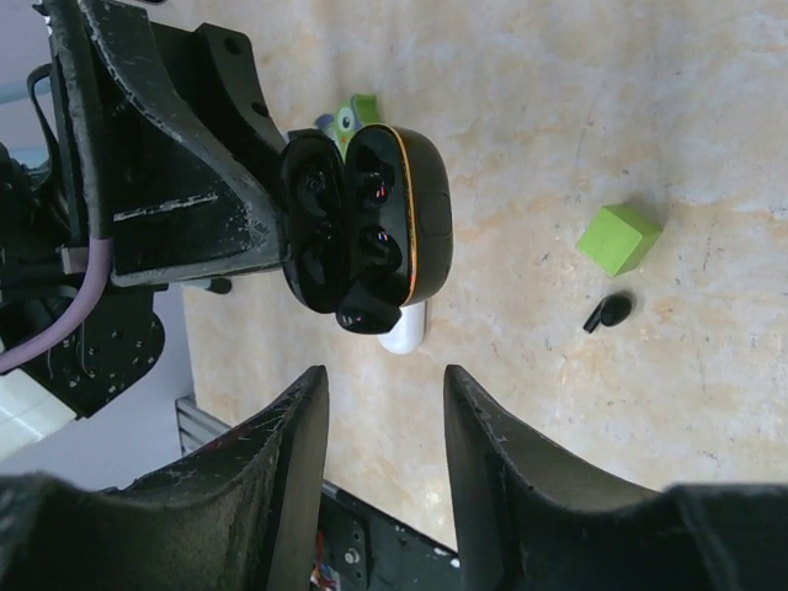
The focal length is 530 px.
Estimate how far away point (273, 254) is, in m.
0.150
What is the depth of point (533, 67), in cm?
29.5
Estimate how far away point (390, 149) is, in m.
0.149
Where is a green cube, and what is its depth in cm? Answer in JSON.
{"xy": [619, 237], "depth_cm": 25.3}
